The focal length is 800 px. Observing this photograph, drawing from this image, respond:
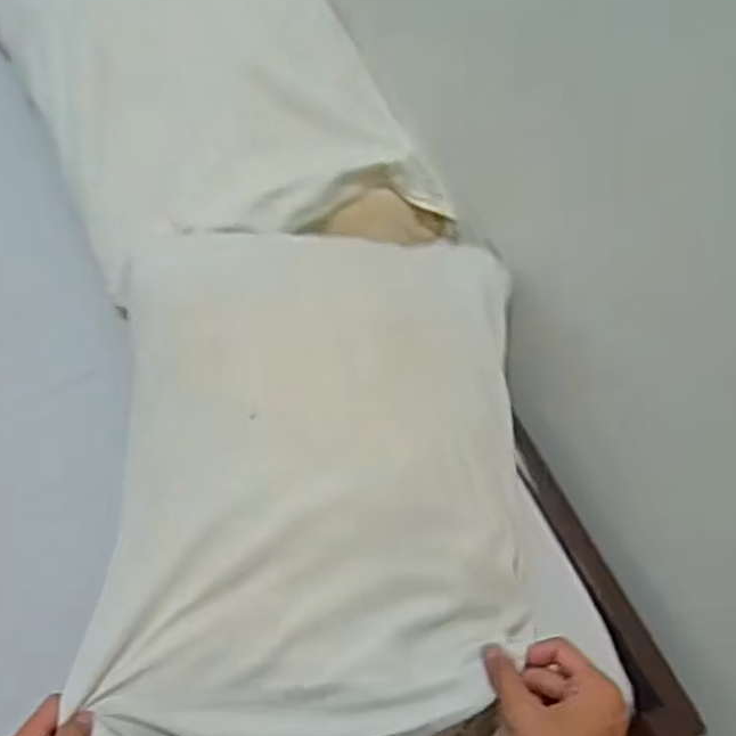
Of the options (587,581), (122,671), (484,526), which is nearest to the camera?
(122,671)

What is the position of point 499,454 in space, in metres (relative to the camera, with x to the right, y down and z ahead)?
(0.121, 0.082, 0.763)

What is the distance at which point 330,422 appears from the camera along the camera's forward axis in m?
0.683

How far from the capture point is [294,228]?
36.55 inches

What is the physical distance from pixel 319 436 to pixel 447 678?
221 mm

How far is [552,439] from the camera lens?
0.938m

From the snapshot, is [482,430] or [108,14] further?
[108,14]

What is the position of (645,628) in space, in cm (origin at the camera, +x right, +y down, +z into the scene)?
(29.3, 27.8, 86.5)

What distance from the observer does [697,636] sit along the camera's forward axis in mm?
812

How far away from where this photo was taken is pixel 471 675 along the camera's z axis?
589 mm

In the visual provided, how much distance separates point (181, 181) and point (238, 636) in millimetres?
533

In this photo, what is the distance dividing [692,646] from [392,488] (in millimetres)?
388

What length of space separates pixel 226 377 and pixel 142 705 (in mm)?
290

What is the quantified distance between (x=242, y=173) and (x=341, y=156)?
0.363 ft

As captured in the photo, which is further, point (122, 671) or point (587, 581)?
point (587, 581)

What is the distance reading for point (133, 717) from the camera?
0.552 metres

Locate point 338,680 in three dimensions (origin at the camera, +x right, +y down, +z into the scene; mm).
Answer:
(-21, 243, 597)

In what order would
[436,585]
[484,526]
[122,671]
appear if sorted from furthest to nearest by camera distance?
1. [484,526]
2. [436,585]
3. [122,671]

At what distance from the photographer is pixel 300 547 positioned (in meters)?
0.635

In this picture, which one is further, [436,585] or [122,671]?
[436,585]

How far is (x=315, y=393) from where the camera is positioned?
2.285 feet

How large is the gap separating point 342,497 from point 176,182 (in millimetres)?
450

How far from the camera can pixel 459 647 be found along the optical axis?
0.602 m
